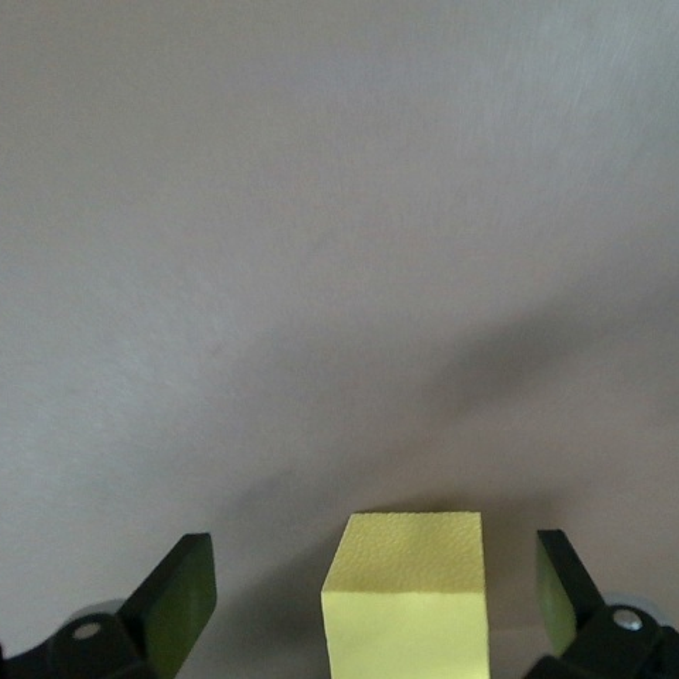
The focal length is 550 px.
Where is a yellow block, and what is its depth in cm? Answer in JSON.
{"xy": [403, 604], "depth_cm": 18.1}
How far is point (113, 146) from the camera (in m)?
0.229
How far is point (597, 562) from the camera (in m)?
0.244
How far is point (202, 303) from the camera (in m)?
0.238
